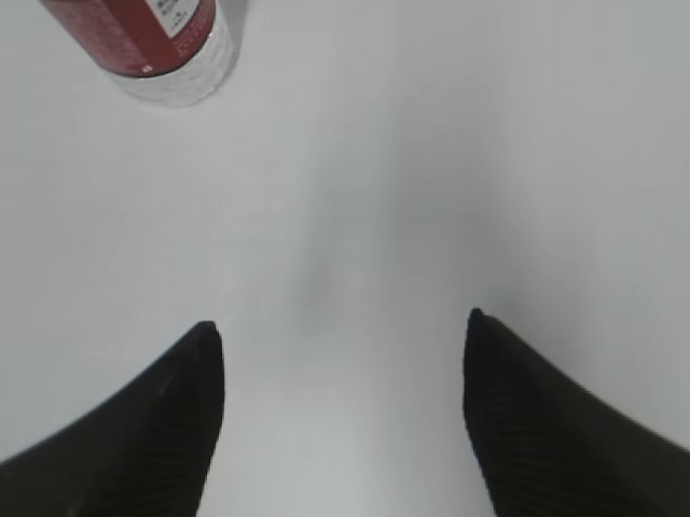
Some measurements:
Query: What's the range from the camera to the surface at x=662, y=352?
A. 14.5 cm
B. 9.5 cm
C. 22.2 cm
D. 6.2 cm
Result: C
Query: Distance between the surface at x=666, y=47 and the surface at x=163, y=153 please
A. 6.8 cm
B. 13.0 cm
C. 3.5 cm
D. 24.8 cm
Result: D
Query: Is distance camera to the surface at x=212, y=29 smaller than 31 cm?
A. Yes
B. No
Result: A
